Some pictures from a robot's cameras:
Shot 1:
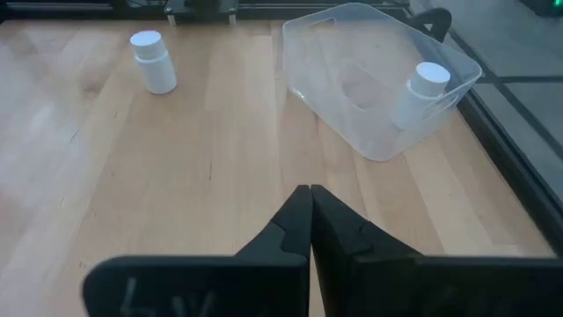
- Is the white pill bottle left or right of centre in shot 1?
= left
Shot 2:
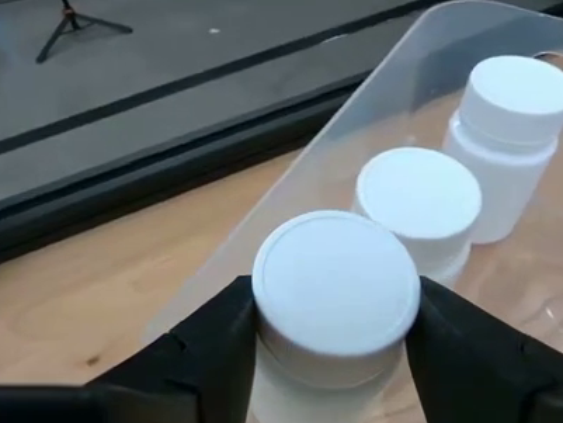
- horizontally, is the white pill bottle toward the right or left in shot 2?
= right
